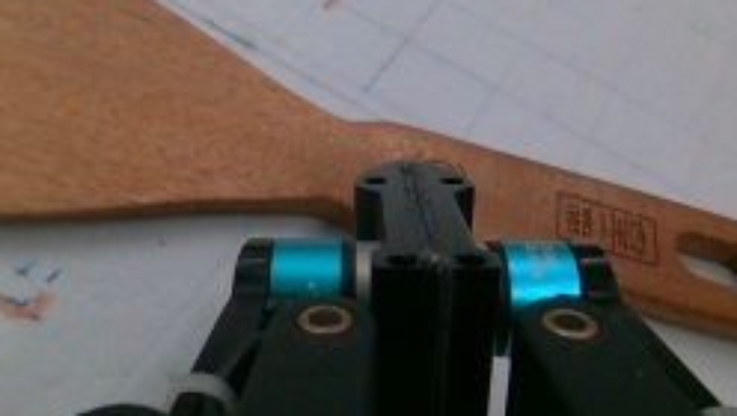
what depth is point (227, 268) at
Answer in cm. Round it.

Around 12 cm.

What's the z-distance of point (453, 221) from the camera? Answer in cm. Round it.

It's about 8 cm away.

Measured from the camera, is point (164, 75) farther than point (729, 1)? Yes or no?

No.

